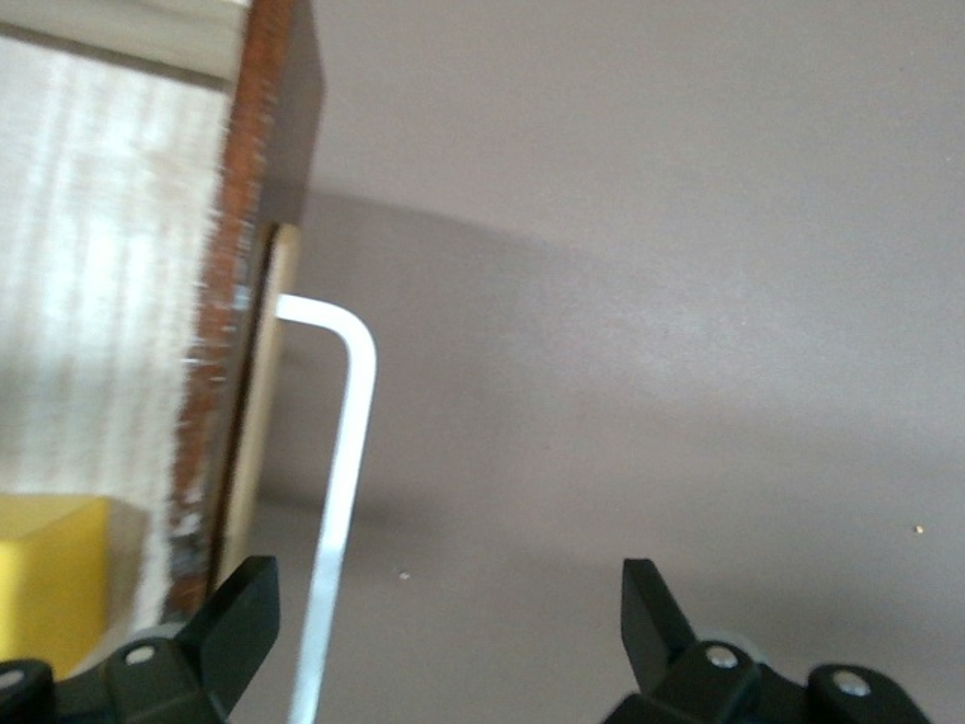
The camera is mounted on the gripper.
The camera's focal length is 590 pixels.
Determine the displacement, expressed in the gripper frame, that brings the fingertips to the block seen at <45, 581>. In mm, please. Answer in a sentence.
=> To bring the fingertips to the block seen at <45, 581>, the gripper must move 115 mm to the left, 2 mm up and 0 mm back.
